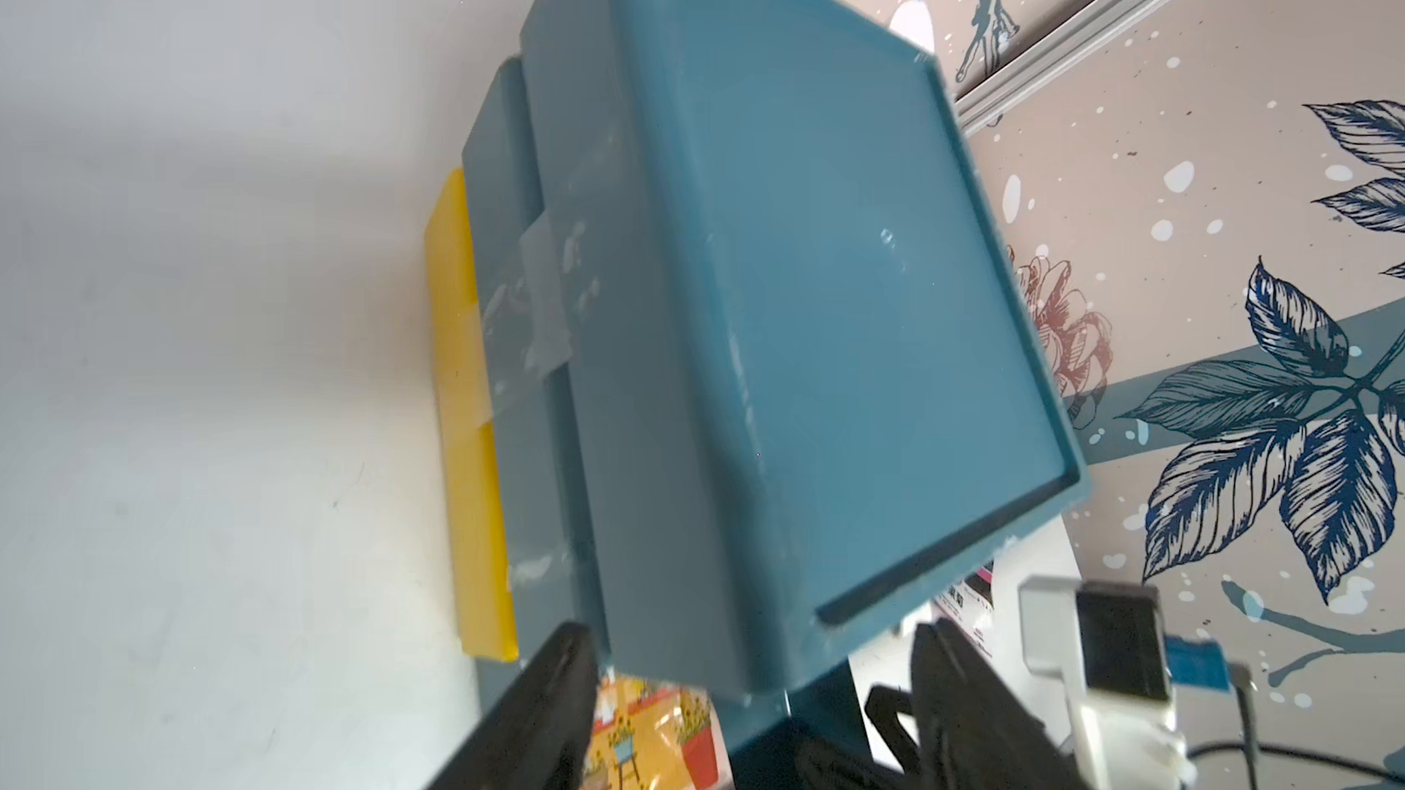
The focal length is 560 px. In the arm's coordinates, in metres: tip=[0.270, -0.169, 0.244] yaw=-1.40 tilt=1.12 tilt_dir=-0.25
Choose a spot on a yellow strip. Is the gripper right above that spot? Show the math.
Yellow strip: at (487, 623)
Where the gripper would land: (426, 646)
Offset right in the image ≈ 0.008 m
Offset up in the image ≈ 0.008 m
Image right, in the arm's axes = (cos(yaw), sin(yaw)) = (cos(-1.40), sin(-1.40)) = (0.170, -0.985)
Image up, in the arm's axes = (-sin(yaw), cos(yaw)) = (0.985, 0.170)
Move = offset right × image right + offset up × image up = 0.008 × (0.170, -0.985) + 0.008 × (0.985, 0.170) = (0.009, -0.007) m
Target = tip + move = (0.270, -0.169) + (0.009, -0.007) = (0.279, -0.176) m
Distance to move = √(0.009² + (-0.007)²) = 0.011 m
Lined up (within 0.02 m)? 0.011 < 0.02, so yes
